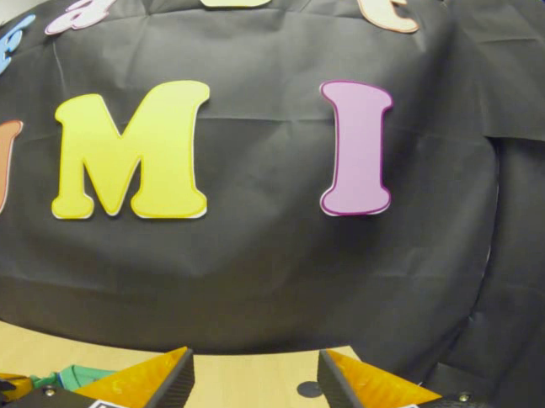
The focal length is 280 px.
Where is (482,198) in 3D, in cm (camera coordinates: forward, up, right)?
(56.0, 3.6, 55.7)

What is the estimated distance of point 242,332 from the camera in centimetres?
50.9

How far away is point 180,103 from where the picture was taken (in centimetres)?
48.1

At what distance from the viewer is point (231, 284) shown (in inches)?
19.42

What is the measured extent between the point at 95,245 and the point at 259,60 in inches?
21.66

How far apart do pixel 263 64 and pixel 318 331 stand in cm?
67.4

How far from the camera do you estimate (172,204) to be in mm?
477

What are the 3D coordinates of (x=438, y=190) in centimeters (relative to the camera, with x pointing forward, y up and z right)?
(54.4, 4.7, 38.5)

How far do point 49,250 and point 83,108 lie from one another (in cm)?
36.1

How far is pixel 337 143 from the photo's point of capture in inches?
19.76

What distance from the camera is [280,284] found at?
50.9 centimetres

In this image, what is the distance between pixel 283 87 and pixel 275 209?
0.948ft

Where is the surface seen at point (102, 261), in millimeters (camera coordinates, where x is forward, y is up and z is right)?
(452, -121, -340)

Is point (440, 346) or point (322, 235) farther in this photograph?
point (440, 346)

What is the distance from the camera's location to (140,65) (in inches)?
18.50

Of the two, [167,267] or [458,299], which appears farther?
[458,299]

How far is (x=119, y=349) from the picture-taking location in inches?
18.00

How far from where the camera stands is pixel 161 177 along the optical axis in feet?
1.56

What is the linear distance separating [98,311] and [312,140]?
0.60 metres

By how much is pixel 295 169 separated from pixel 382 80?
0.33 meters
